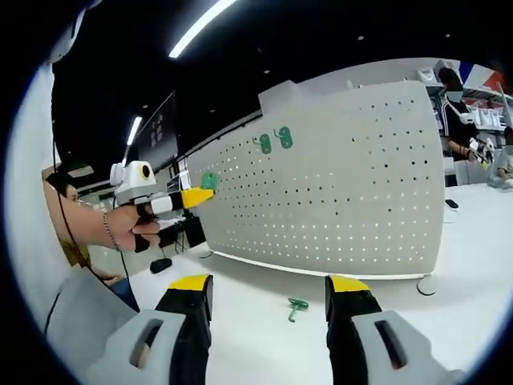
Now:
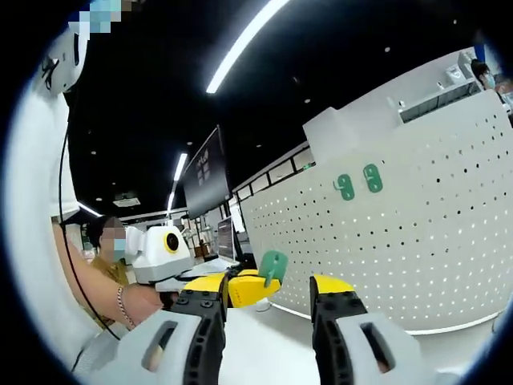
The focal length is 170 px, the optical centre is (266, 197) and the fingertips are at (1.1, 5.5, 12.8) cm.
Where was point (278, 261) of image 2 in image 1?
[211, 177]
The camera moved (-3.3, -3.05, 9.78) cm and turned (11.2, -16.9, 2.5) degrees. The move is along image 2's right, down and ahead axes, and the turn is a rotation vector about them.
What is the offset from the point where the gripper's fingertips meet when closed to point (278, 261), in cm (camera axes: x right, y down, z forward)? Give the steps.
In image 1: (211, 177)
Lens distortion: too large to triangulate
Estimated depth ~ 15.2 cm
Right of the camera ~ 1.2 cm
Down from the camera ~ 6.0 cm
From the fingertips = (right, down, depth) - fingertips = (1.2, 6.0, 15.2) - (1.1, 5.5, 12.8) = (0.1, 0.5, 2.4) cm
Would the fingertips close on that exact spot? no
